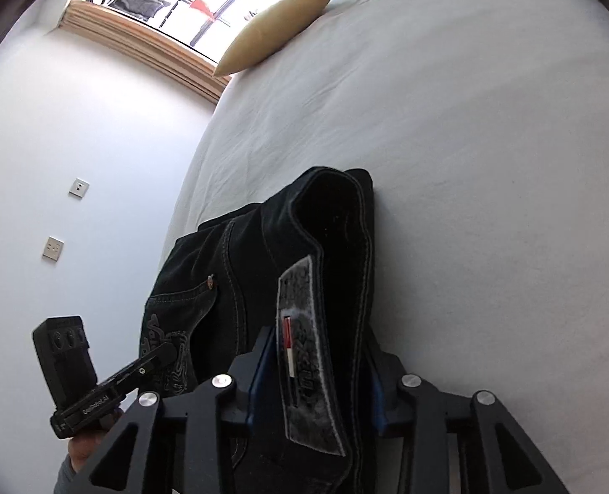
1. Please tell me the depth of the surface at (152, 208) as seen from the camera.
approx. 1196 millimetres
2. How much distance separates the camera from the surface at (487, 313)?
approx. 88 millimetres
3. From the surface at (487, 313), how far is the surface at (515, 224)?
approx. 44 millimetres
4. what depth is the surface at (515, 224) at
approx. 90 millimetres
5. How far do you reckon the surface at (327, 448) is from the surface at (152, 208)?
approx. 1413 millimetres
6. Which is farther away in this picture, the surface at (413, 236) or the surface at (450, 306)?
the surface at (413, 236)
